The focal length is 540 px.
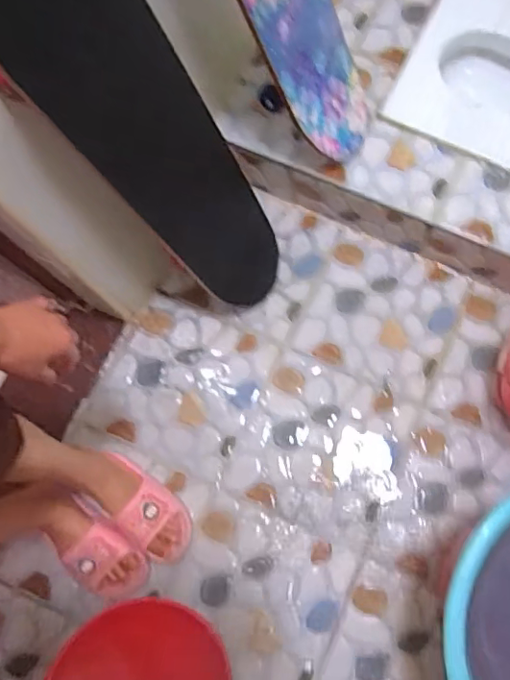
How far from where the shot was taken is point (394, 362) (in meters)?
1.079

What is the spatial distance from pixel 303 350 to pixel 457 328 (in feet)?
1.052

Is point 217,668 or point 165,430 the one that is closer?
point 217,668

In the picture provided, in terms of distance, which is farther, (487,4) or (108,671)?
(487,4)

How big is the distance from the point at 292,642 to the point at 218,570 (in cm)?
17.9

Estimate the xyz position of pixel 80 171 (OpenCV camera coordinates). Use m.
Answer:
(-0.216, -0.218, 0.743)

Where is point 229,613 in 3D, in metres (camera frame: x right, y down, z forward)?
(-0.037, 0.483, 0.984)

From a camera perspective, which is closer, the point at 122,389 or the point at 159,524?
the point at 159,524

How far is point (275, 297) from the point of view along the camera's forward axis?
3.753 feet

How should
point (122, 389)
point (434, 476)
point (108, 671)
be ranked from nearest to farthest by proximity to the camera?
point (108, 671) → point (434, 476) → point (122, 389)

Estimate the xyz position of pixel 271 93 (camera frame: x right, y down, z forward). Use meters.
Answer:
(0.035, -0.408, 0.904)

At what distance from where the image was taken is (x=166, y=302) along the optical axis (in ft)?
3.870

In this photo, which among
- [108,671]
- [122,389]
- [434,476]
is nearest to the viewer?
[108,671]

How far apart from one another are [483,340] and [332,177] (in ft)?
1.464

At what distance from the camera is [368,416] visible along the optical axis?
3.472 feet

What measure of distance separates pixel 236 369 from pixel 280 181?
0.399m

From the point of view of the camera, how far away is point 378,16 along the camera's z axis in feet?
3.652

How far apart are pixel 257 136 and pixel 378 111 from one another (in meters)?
0.242

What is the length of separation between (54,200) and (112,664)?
1.888 ft

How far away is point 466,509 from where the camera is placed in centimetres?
96.1

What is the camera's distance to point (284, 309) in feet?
3.724

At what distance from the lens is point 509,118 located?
1.042m

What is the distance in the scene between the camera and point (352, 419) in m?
1.062
